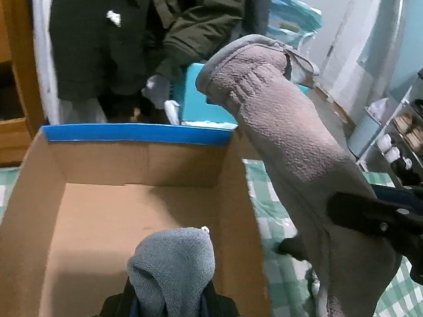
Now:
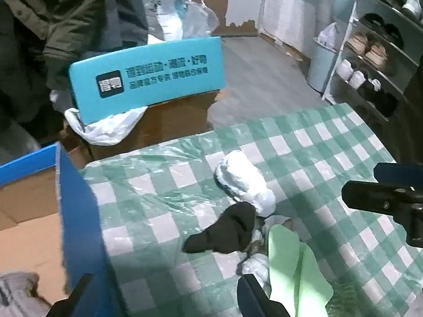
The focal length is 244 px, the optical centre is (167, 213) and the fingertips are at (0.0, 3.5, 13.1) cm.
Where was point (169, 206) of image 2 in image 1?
[266, 212]
